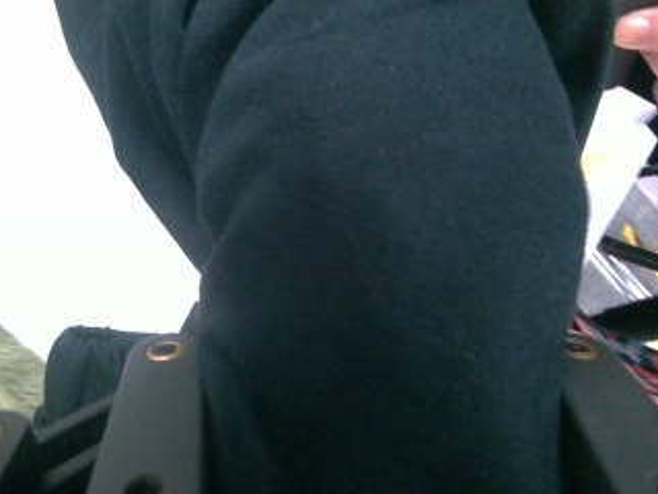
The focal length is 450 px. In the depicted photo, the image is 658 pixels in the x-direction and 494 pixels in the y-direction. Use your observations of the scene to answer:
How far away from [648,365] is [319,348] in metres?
0.565

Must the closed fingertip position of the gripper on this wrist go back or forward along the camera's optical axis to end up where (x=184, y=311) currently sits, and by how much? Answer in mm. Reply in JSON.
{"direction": "forward", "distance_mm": 146}

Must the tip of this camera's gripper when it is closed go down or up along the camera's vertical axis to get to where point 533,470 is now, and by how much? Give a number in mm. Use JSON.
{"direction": "down", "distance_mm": 22}

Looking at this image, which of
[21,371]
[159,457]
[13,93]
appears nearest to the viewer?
[159,457]

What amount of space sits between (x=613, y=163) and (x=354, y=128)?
475mm

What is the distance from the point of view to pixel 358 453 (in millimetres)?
62

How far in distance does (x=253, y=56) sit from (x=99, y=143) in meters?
0.228

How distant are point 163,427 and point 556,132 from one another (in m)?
0.068

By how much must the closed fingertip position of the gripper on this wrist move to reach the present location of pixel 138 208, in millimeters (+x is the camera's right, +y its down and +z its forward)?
(-116, -30, 144)

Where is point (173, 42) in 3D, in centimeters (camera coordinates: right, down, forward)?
(-2.9, -3.8, 8.1)

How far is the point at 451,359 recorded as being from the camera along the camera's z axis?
0.190 ft

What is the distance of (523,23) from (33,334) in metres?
0.259

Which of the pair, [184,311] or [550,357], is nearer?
[550,357]

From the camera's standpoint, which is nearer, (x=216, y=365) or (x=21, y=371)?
(x=216, y=365)

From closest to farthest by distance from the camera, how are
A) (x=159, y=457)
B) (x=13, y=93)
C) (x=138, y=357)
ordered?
(x=159, y=457) < (x=138, y=357) < (x=13, y=93)

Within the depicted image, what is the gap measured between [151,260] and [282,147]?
0.218 metres

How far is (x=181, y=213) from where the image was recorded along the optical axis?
111 millimetres

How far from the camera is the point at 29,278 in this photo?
0.756 feet

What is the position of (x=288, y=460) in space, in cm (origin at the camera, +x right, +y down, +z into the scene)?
(-0.6, 3.2, 6.6)

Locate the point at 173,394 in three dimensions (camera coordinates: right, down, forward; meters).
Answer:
(-0.024, 0.023, 0.069)

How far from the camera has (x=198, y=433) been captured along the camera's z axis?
2.40 inches

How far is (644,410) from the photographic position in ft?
0.221

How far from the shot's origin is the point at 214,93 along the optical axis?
0.252 ft

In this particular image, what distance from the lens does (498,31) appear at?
2.46 inches

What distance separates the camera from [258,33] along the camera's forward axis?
0.068m

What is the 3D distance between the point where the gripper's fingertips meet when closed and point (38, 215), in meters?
0.206

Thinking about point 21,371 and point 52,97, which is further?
point 52,97
